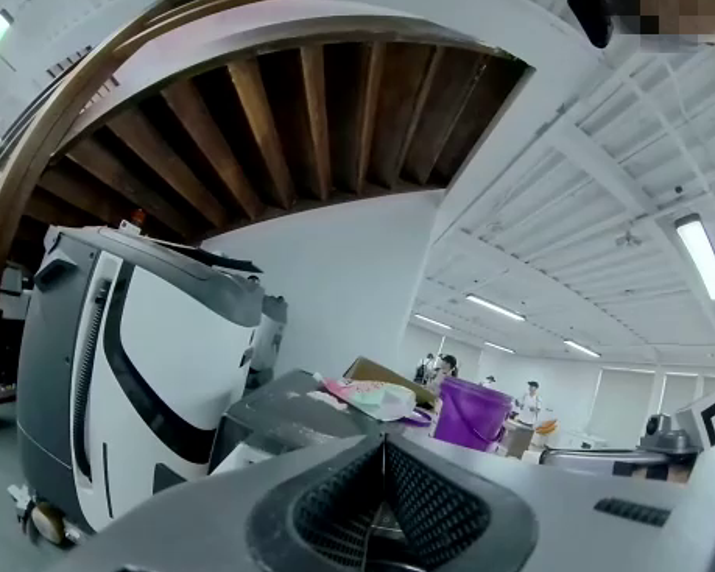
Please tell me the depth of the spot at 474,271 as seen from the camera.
309.8 centimetres.

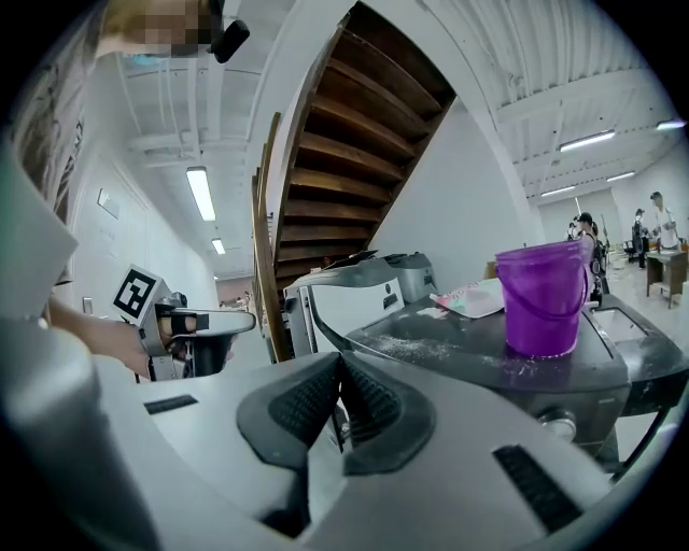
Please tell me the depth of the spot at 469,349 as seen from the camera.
24.2 centimetres.

